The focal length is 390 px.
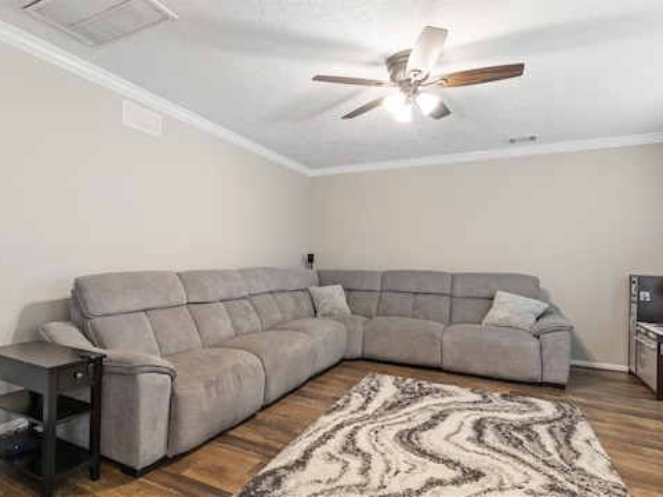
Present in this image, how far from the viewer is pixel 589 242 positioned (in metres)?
4.63

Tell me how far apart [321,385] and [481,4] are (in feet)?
9.77

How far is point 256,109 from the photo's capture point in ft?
11.4

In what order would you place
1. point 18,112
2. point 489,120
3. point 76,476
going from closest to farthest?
point 76,476 → point 18,112 → point 489,120

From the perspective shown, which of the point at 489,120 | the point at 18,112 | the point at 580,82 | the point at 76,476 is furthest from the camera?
the point at 489,120

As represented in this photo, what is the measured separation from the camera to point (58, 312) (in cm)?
246

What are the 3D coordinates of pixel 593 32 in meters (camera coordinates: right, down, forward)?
(1.48, -1.24, 2.42)

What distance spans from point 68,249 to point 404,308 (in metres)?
3.62

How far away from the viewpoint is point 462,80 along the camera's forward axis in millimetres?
2470

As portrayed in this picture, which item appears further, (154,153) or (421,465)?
(154,153)

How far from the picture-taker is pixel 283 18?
7.04 ft

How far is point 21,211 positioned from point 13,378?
108cm

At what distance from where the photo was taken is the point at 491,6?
2141 mm

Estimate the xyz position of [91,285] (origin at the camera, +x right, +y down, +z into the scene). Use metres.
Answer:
(-1.55, 0.24, 2.34)

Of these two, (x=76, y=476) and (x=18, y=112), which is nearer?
(x=76, y=476)

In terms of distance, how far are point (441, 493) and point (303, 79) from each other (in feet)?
8.95

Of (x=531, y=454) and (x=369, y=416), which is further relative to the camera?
(x=369, y=416)

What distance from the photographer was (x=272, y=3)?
203 centimetres

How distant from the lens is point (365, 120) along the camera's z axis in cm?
385

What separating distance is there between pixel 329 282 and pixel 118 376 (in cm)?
349

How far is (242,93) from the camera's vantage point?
10.2ft

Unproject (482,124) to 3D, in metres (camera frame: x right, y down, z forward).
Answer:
(1.46, -1.21, 4.01)

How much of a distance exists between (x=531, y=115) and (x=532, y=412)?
255 centimetres
